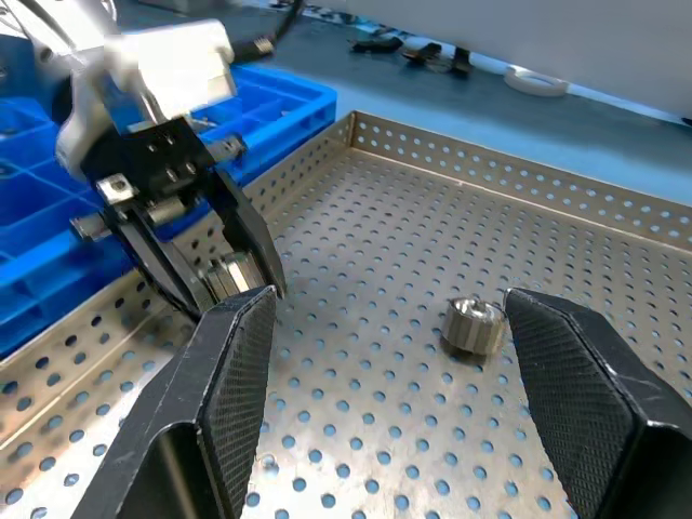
Which object lies further away from the lens, pixel (141,333) or pixel (193,367)?
=> Pixel (141,333).
Which object lies further away from the lens, pixel (185,248) or pixel (296,402)?
=> Pixel (185,248).
Which object lies further away from the lens, pixel (295,356) or pixel (220,331)?
=> Pixel (295,356).
Is the camera more than 400 millimetres away from pixel (413,420)? Return a boolean.
=> False
